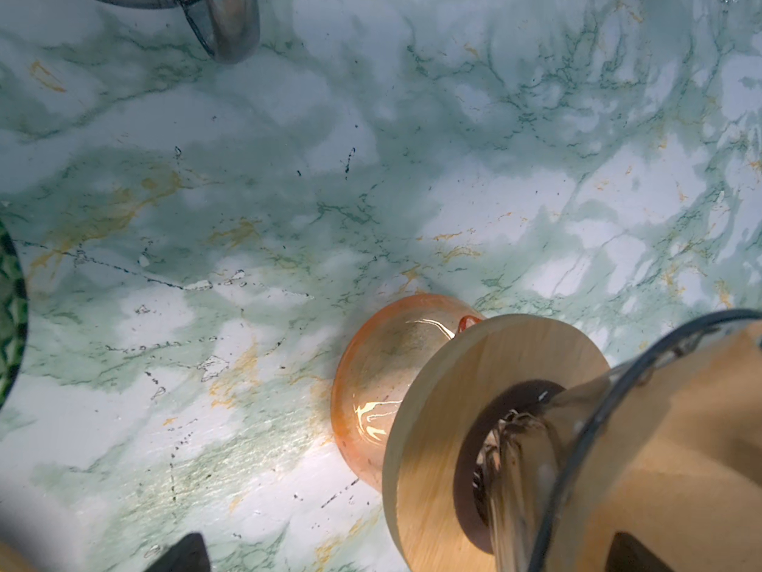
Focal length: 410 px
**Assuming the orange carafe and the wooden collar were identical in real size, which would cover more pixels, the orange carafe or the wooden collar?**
The wooden collar.

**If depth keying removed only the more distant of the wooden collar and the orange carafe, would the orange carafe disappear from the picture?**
Yes.

